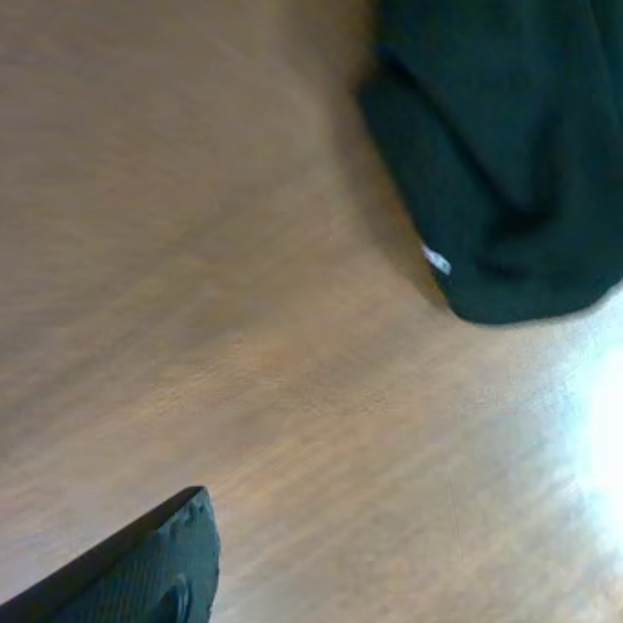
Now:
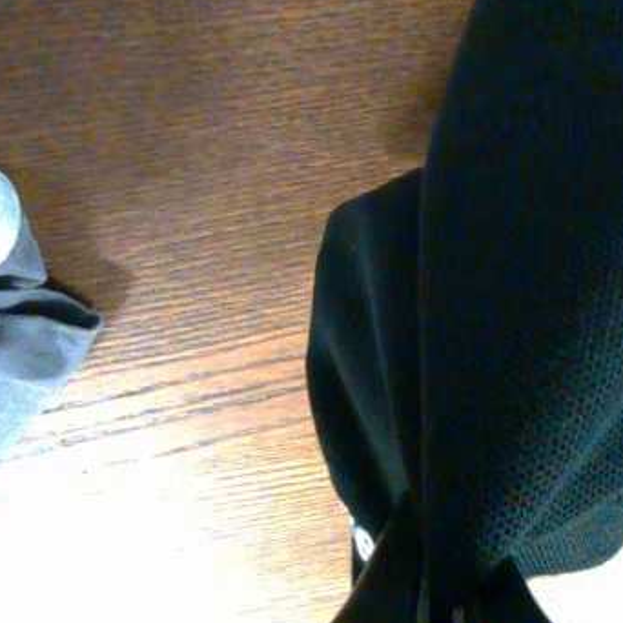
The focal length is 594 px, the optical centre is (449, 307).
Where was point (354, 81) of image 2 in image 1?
[58, 137]
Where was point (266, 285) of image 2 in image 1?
[53, 290]
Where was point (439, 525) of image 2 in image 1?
on the gripper
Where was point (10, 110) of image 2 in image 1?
out of view
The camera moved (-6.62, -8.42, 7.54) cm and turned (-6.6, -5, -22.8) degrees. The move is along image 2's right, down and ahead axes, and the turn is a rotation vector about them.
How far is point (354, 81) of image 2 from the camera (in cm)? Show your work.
In image 1: (58, 137)
Lens distortion: small
Without the rotation = (58, 137) rotated by (6.6, 5, 22.8) degrees = (217, -60)
Shift in y = -60 - 81 = -141 px
Pixels from centre = -60 - 307 = -367 px
Depth = (focal length * move down - pixels from centre * move ahead) / shift = (594 * (-8.42) - (-367) * 7.54) / (-141) = (-5001.48 - (-2767.18)) / (-141) = -2234.3 / (-141) = 15.8 cm
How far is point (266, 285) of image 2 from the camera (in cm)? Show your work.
In image 1: (53, 290)
Lens distortion: small
Without the rotation = (53, 290) rotated by (6.6, 5, 22.8) degrees = (163, 86)
Shift in y = 86 - 285 = -199 px
Pixels from centre = 86 - 307 = -221 px
Depth = (focal length * move down - pixels from centre * move ahead) / shift = (594 * (-8.42) - (-221) * 7.54) / (-199) = (-5001.48 - (-1666.34)) / (-199) = -3335.14 / (-199) = 16.8 cm
